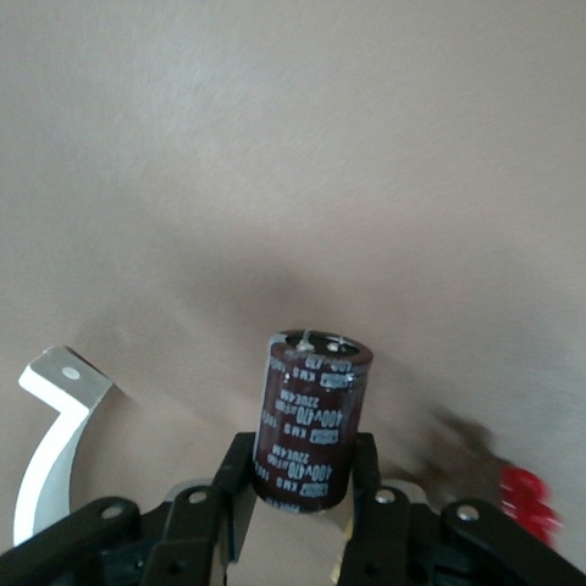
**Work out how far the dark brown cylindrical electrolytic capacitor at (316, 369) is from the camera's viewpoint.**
Approximately 4.7in.

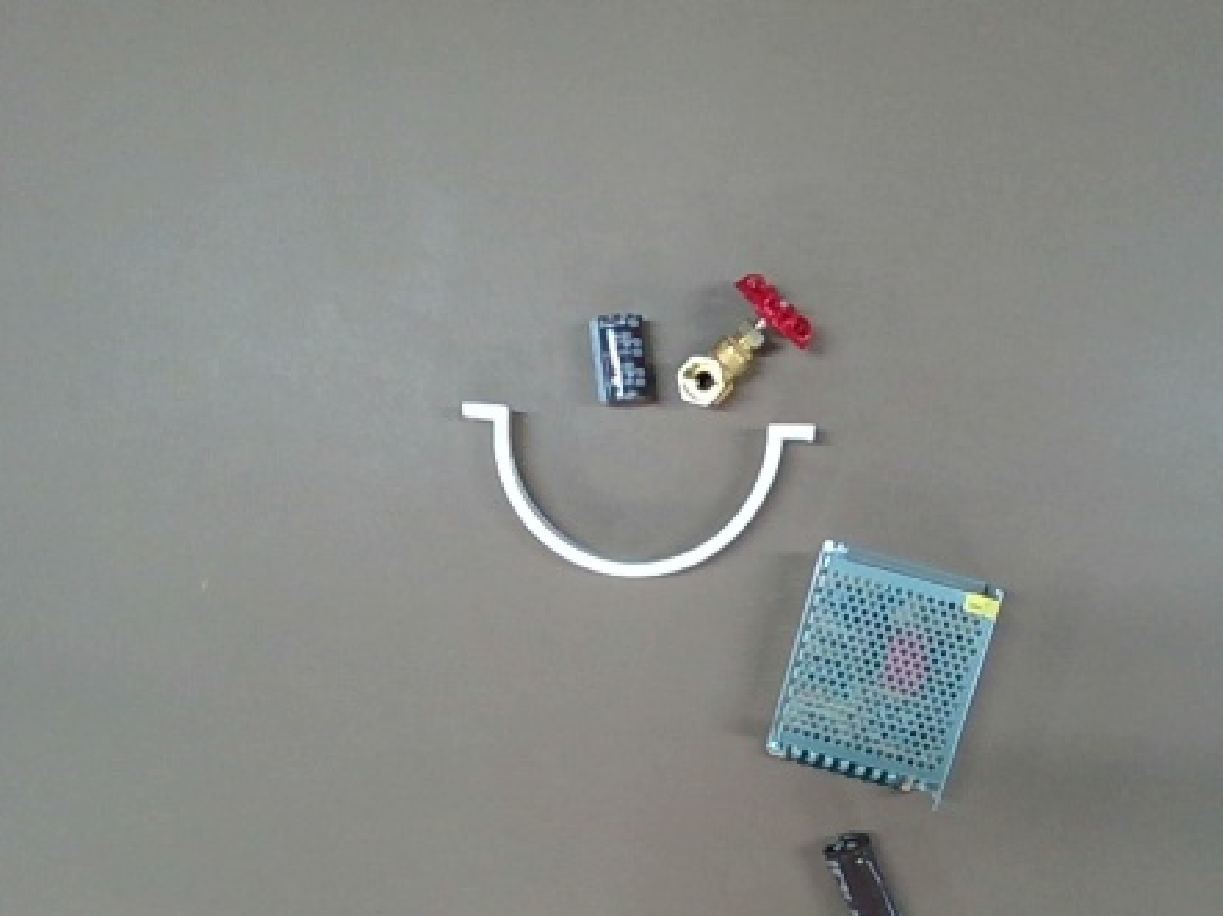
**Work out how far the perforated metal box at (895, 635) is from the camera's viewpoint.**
Approximately 23.7in.

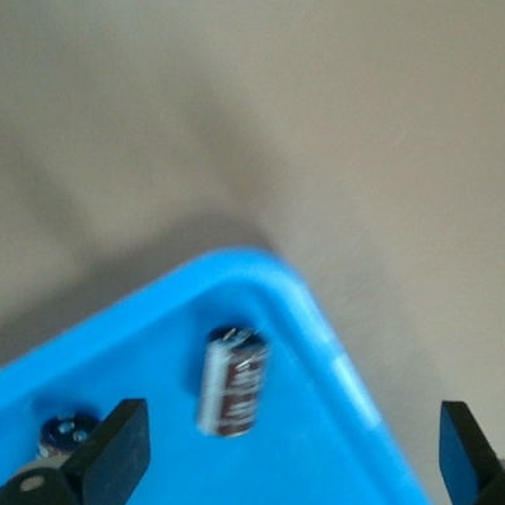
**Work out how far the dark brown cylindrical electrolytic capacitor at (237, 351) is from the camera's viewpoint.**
Approximately 9.0in.

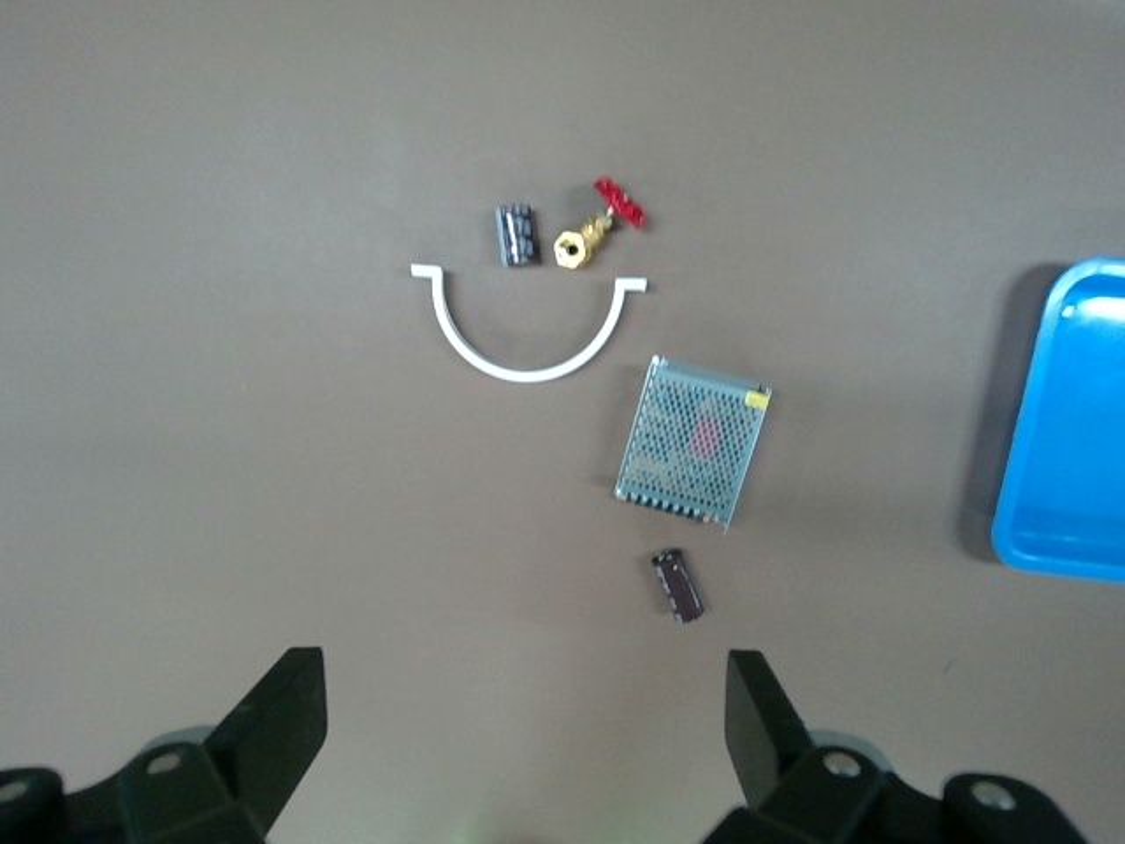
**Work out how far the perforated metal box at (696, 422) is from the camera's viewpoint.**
Approximately 22.7in.

